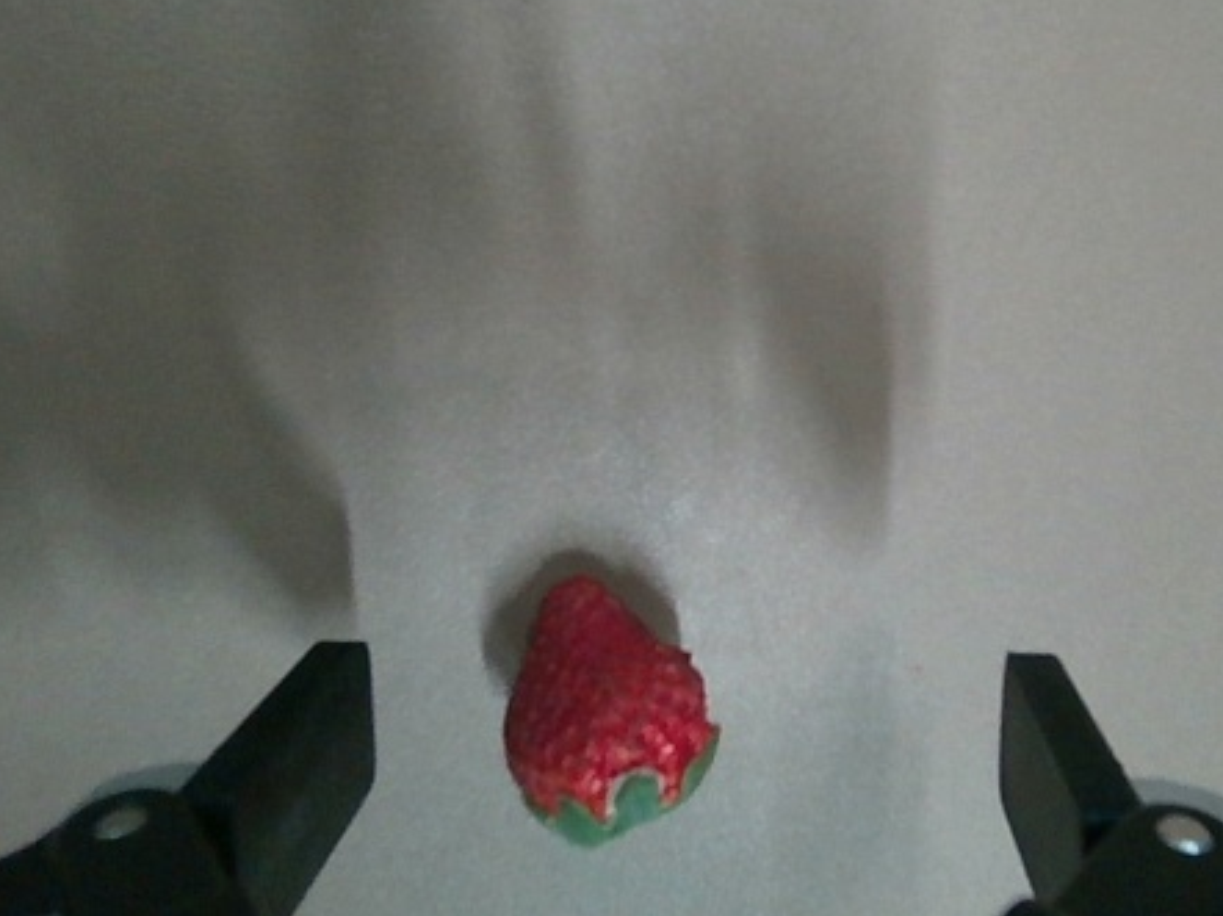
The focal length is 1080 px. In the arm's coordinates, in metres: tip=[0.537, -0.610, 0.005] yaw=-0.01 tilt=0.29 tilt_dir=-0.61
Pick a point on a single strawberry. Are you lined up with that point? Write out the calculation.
Single strawberry: pixel (604, 720)
Where the gripper would land: (688, 716)
Offset right in the picture ≈ -0.014 m
Offset up in the picture ≈ 0.007 m
Picture right, in the arm's axes = (cos(yaw), sin(yaw)) = (cos(-0.01), sin(-0.01)) = (1.000, -0.010)
Picture up, in the arm's axes = (-sin(yaw), cos(yaw)) = (0.010, 1.000)
Move = offset right × picture right + offset up × picture up = -0.014 × (1.000, -0.010) + 0.007 × (0.010, 1.000) = (-0.014, 0.007) m
Target = tip + move = (0.537, -0.610) + (-0.014, 0.007) = (0.523, -0.603) m
Length of the move = √((-0.014)² + 0.007²) = 0.016 m
Lined up (within 0.02 m)? 0.016 < 0.02, so yes
